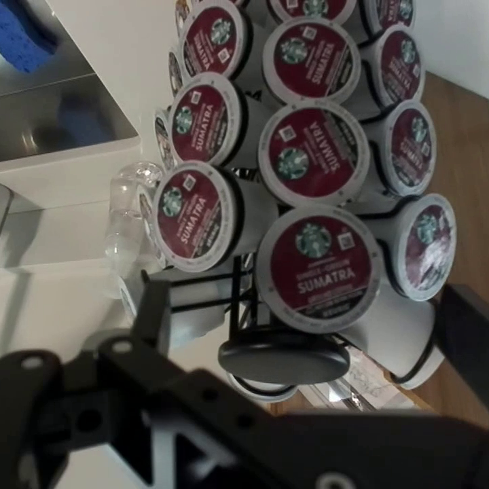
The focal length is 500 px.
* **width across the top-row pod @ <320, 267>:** 4.9 cm
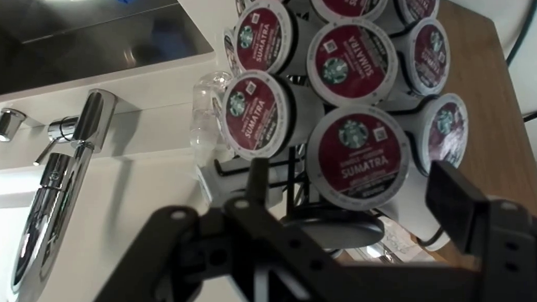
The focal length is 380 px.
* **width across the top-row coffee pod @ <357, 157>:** 4.9 cm
